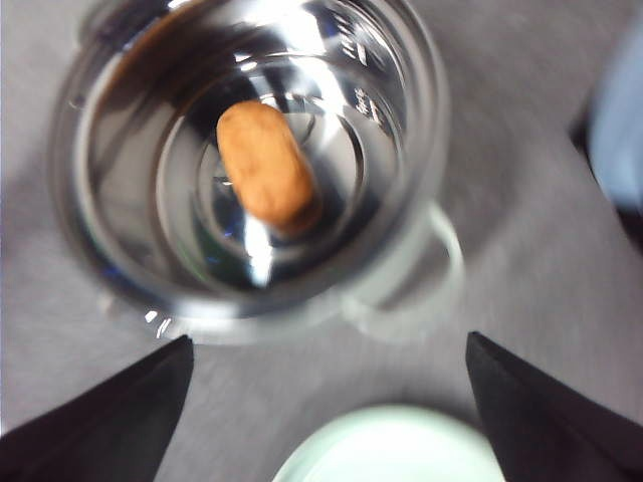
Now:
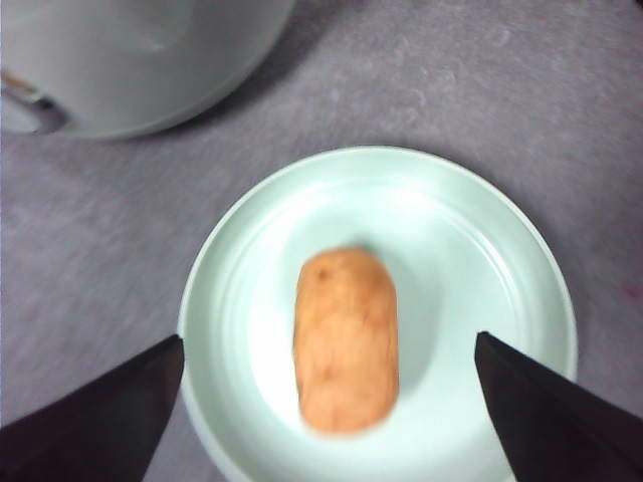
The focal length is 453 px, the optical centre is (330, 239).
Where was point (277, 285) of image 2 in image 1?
out of view
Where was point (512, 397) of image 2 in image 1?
on the gripper
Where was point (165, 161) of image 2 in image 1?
[274, 349]
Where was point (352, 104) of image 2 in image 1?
[434, 353]
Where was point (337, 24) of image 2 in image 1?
[438, 278]
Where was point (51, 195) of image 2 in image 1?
hidden
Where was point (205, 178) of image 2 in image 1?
[302, 375]
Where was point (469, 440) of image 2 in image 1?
out of view
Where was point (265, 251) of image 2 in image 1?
[336, 462]
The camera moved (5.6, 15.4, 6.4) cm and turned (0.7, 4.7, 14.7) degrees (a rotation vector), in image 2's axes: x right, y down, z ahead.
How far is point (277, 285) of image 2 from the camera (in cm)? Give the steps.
Same point in image 1: out of view, so can't triangulate
Depth by eye: about 26.1 cm
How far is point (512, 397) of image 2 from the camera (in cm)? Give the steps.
Same point in image 1: it moves with the camera, so can't triangulate
Depth by eye: about 10.4 cm
